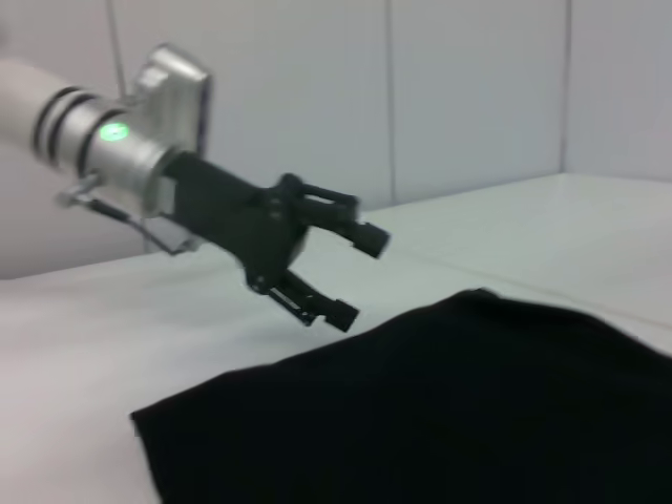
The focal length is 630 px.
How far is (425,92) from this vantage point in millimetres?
1012

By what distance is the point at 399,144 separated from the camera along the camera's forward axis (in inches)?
39.79

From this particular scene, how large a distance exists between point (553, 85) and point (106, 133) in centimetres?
92.4

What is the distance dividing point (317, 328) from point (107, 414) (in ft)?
0.585

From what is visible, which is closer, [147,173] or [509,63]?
[147,173]

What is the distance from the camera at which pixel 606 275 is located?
0.612 metres

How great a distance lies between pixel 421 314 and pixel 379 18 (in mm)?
575

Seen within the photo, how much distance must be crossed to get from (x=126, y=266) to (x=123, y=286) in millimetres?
82

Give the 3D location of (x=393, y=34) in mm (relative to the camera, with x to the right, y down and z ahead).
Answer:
(76, -328, 956)

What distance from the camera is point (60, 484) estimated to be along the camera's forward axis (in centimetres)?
33.2

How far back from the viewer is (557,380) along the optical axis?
402mm

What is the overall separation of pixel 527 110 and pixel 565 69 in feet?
0.357

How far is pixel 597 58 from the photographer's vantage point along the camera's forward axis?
1.110m

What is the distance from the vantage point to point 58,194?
772mm

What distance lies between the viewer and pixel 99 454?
1.173ft

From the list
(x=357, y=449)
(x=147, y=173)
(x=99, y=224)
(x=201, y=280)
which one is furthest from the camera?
(x=99, y=224)

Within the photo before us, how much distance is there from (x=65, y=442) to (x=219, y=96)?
568 mm

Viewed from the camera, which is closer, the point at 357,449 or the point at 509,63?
the point at 357,449

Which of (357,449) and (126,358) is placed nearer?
(357,449)

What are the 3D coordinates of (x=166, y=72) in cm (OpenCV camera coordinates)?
(-12.3, -12.6, 44.9)

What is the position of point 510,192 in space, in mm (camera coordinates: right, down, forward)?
(281, -101, 1065)

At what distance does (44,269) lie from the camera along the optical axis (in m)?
0.780

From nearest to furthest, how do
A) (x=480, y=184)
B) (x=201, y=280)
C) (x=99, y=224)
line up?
(x=201, y=280), (x=99, y=224), (x=480, y=184)
